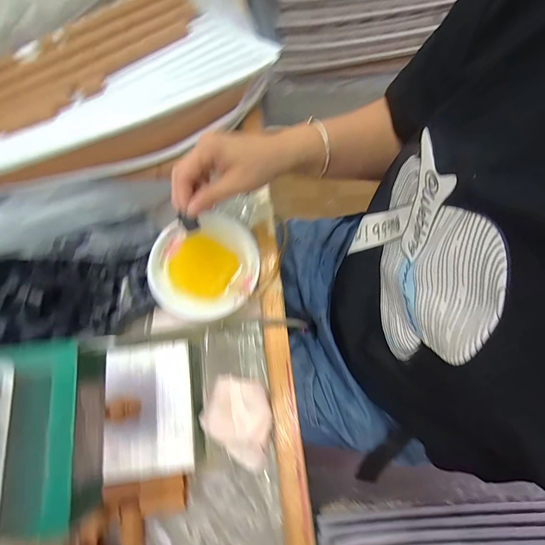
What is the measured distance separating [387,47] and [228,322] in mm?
775

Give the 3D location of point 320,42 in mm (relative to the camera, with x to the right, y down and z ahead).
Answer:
(107, -512, 728)

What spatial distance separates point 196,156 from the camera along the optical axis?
0.311 meters

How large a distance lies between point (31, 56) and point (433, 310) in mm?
647

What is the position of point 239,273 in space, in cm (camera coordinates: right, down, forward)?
(-4.2, 0.1, 40.7)

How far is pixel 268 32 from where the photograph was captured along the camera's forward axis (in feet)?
2.543

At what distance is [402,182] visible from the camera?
0.928 ft

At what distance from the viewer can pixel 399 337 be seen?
0.304 metres

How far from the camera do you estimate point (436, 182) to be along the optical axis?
243mm

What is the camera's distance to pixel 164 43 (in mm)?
502

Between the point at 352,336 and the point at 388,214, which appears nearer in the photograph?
the point at 388,214

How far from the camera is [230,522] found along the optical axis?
348 millimetres

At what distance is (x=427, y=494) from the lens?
1.794 ft

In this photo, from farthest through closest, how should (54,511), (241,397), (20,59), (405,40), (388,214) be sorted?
(405,40)
(20,59)
(241,397)
(388,214)
(54,511)

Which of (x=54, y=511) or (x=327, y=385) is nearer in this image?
(x=54, y=511)

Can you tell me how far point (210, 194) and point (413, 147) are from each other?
0.185 metres

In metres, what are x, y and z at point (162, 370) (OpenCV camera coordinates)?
(-0.115, 0.102, 0.342)

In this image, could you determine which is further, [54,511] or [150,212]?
[150,212]

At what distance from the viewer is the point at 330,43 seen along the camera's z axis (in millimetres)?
735

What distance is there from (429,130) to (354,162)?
0.420 ft

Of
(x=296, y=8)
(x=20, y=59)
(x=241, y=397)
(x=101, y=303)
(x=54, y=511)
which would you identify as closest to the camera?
(x=54, y=511)

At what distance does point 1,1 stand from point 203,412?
26.05 inches

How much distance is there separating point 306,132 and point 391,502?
0.595m
